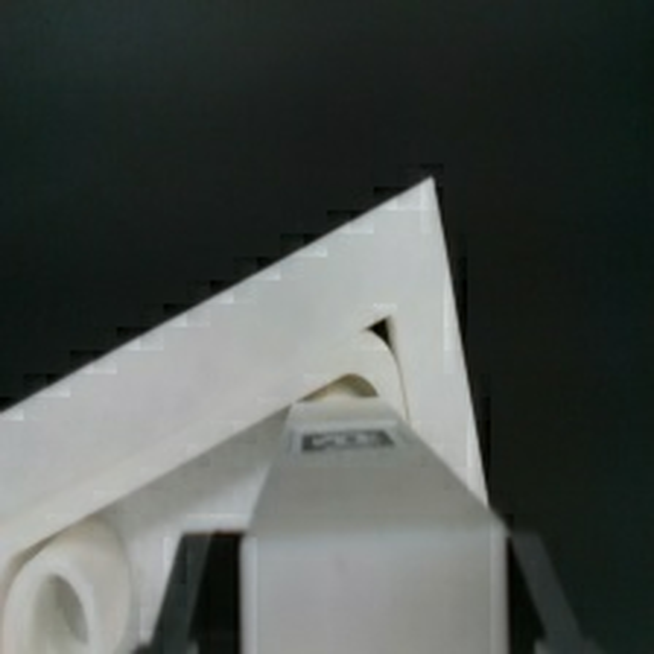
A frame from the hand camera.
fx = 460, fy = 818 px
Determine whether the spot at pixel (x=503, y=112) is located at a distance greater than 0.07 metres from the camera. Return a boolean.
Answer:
True
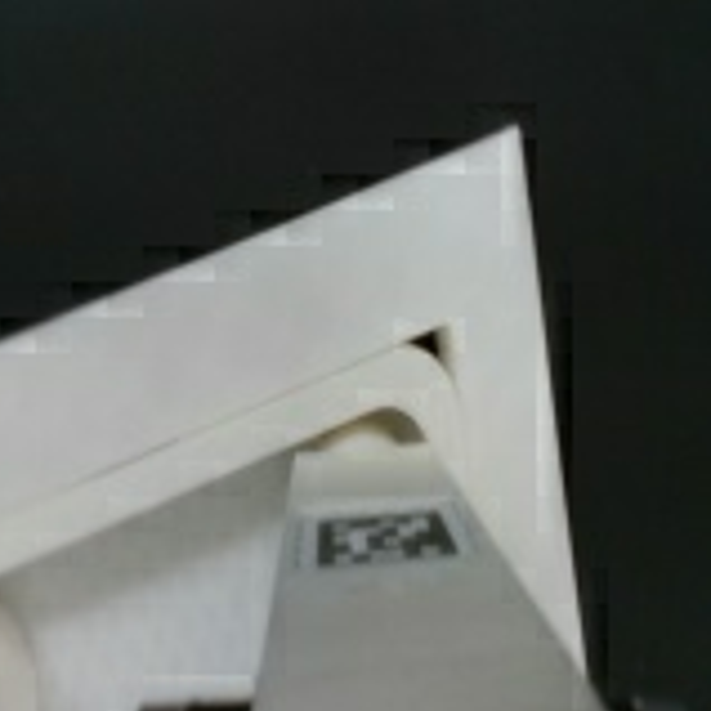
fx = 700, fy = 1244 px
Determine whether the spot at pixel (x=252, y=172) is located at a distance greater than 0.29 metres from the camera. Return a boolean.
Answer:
False
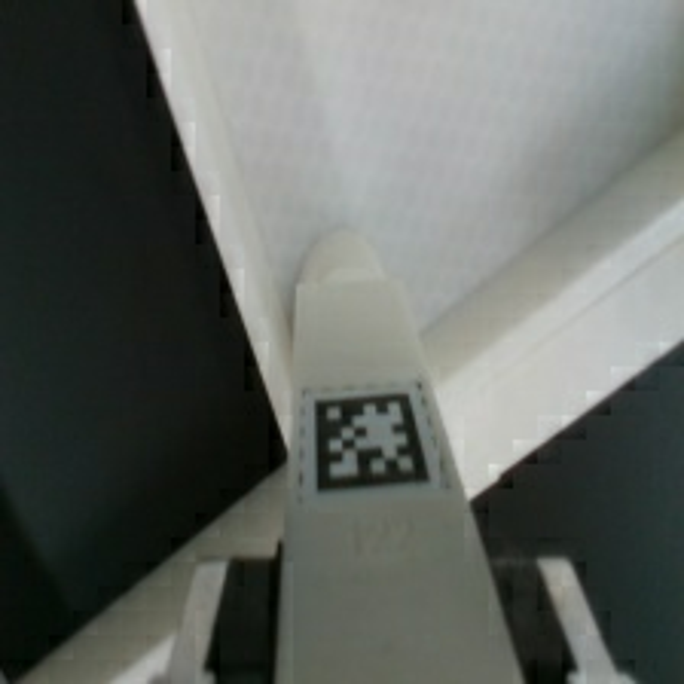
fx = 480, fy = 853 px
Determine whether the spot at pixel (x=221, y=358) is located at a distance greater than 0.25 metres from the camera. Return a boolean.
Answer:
False
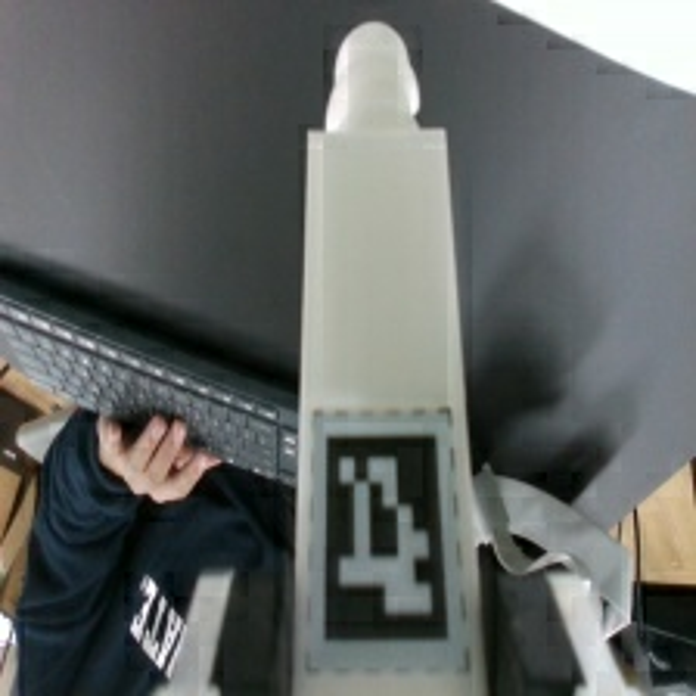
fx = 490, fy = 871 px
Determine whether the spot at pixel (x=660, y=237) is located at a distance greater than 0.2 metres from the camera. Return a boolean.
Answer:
True
